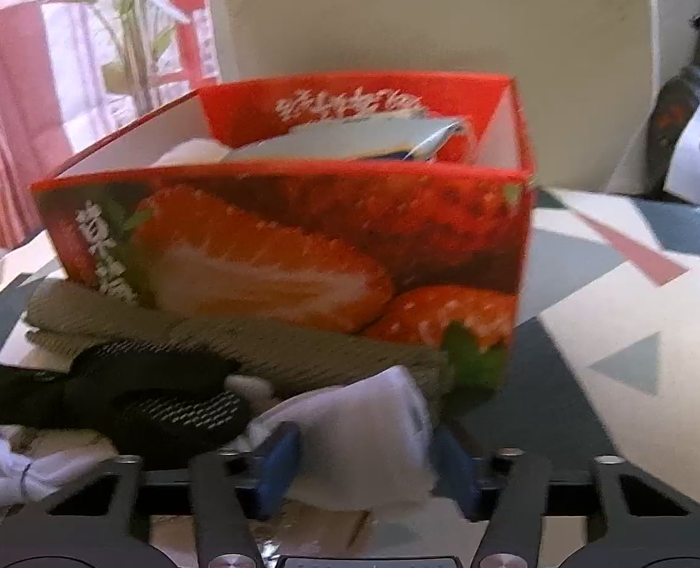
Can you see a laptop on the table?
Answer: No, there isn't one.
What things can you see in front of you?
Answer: Open printed box, rolled-up mat, white and black fabric items, patterned tablecloth, plant
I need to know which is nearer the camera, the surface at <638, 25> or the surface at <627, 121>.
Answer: That would be the surface at <638, 25>.
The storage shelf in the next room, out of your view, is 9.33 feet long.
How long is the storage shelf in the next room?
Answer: The storage shelf in the next room is 9.33 feet long.
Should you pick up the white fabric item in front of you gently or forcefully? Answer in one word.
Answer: Gently
